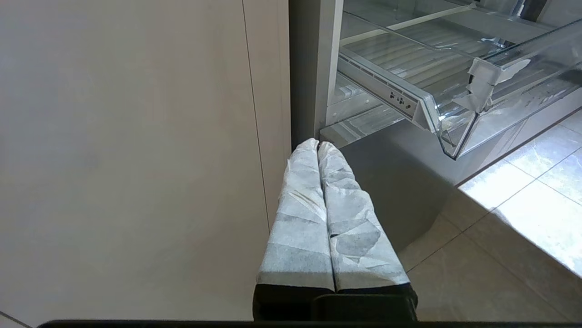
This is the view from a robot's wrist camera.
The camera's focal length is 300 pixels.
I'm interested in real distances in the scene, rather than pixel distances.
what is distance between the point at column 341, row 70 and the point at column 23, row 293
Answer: About 623 mm.
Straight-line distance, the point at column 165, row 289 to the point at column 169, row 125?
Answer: About 412 mm.
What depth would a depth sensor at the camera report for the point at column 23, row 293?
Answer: About 450 mm.
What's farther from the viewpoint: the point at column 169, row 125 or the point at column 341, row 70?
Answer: The point at column 341, row 70.
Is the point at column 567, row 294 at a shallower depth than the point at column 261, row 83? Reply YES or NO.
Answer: NO.
